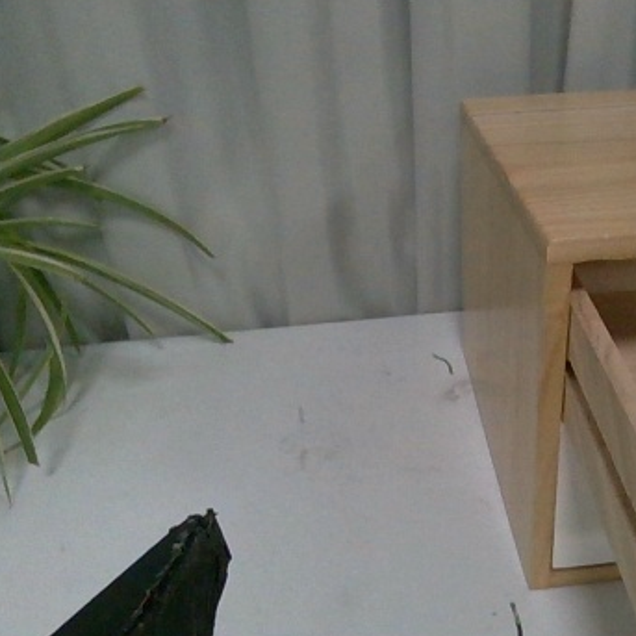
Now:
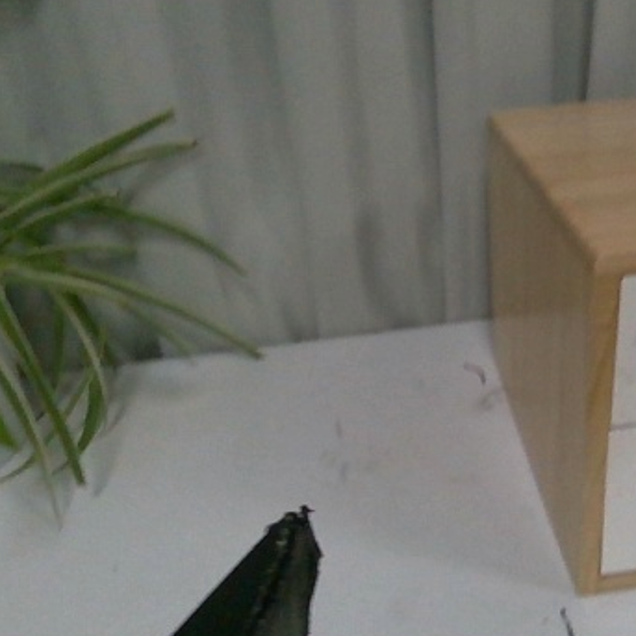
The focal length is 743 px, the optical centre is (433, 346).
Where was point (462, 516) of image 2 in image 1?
[419, 507]
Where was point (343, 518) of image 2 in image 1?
[299, 505]
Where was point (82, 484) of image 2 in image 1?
[35, 464]
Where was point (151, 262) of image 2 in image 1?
[118, 240]
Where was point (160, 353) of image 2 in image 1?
[127, 334]
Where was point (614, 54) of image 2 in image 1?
[592, 47]
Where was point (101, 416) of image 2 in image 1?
[60, 395]
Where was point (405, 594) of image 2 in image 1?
[354, 583]
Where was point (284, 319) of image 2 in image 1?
[254, 304]
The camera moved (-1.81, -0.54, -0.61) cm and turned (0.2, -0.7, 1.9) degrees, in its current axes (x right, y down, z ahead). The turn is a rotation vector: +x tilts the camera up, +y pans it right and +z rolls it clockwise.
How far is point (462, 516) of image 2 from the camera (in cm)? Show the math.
In image 1: (419, 507)
Lens distortion: small
With the camera's turn undone = (419, 507) rotated by (-0.2, 0.7, -1.9) degrees = (433, 510)
Parallax in x = 433 - 462 = -29 px
Pixels from centre = 433 - 433 = 0 px
Depth = (focal length × move right - pixels from centre × move ahead) / parallax = (743 × (-1.81) - 0 × (-0.61)) / (-29) = (-1344.83 - 0) / (-29) = -1344.83 / (-29) = 46.4 cm
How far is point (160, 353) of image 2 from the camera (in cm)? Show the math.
In image 1: (127, 334)
Lens distortion: small
With the camera's turn undone = (127, 334) rotated by (-0.2, 0.7, -1.9) degrees = (137, 347)
Parallax in x = 137 - 160 = -23 px
Pixels from centre = 137 - 433 = -296 px
Depth = (focal length × move right - pixels from centre × move ahead) / parallax = (743 × (-1.81) - (-296) × (-0.61)) / (-23) = (-1344.83 - 180.56) / (-23) = -1525.39 / (-23) = 66.3 cm
